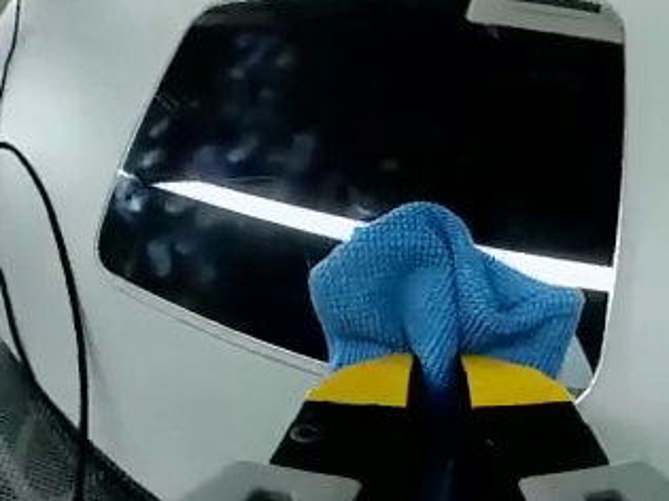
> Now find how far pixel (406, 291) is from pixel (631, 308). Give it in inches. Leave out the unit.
2.9
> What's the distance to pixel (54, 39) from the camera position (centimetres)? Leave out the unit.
33.6
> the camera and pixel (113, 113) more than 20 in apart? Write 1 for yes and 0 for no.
0
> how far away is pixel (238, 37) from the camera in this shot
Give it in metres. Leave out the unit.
0.213
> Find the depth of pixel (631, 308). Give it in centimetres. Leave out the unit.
11.9
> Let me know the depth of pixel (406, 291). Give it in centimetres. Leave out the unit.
11.6
